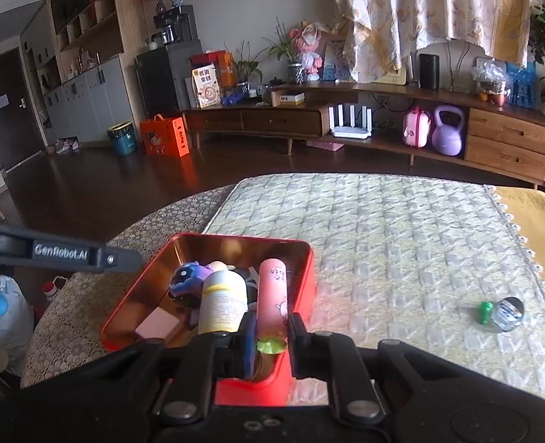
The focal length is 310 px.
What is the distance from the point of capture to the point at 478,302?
1.003 ft

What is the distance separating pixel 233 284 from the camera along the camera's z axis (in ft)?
0.956

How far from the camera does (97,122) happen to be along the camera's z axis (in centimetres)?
304.9

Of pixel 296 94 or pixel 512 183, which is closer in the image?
pixel 512 183

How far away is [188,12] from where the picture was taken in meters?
2.093

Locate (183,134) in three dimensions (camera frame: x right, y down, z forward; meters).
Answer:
(-0.691, -0.689, 2.314)

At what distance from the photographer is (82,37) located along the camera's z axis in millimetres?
2626

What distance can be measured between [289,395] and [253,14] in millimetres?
2354

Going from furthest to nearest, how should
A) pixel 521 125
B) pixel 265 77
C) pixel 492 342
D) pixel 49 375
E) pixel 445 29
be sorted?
pixel 265 77 → pixel 445 29 → pixel 521 125 → pixel 49 375 → pixel 492 342

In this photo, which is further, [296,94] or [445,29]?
[296,94]

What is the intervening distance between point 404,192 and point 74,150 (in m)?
4.321

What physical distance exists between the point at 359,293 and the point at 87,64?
4112mm

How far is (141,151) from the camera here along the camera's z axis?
266.8 cm

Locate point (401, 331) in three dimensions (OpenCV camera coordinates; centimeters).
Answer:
(13.7, 11.5, 29.5)

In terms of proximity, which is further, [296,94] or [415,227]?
[296,94]

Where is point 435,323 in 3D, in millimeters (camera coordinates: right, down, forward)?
(180, 109, 295)

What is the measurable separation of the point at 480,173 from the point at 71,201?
278.5 cm

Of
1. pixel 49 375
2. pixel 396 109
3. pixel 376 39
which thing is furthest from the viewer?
pixel 396 109

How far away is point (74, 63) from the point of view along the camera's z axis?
3.116 meters

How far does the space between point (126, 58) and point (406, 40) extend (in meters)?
2.352

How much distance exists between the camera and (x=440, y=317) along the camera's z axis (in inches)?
11.84

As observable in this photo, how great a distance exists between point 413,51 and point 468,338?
1.678 meters

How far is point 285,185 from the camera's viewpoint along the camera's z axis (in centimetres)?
57.5
